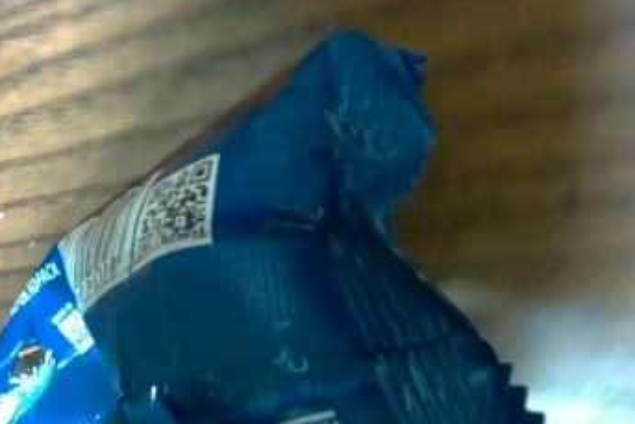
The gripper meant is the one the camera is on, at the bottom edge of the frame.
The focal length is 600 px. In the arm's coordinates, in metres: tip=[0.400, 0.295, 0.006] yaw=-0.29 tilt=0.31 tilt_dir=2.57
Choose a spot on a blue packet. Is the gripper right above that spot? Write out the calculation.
Blue packet: at (232, 326)
Spot straight below the gripper: (267, 362)
Error right in the image ≈ 0.004 m
Error up in the image ≈ 0.027 m
Image right, in the arm's axes = (cos(yaw), sin(yaw)) = (cos(-0.29), sin(-0.29)) = (0.958, -0.286)
Image up, in the arm's axes = (-sin(yaw), cos(yaw)) = (0.286, 0.958)
Move = error right × image right + error up × image up = 0.004 × (0.958, -0.286) + 0.027 × (0.286, 0.958) = (0.012, 0.025) m
New position = tip + move = (0.400, 0.295) + (0.012, 0.025) = (0.412, 0.320) m
Length of the move = √(0.012² + 0.025²) = 0.028 m
Lined up (within 0.02 m)? 0.028 ≥ 0.02, so no
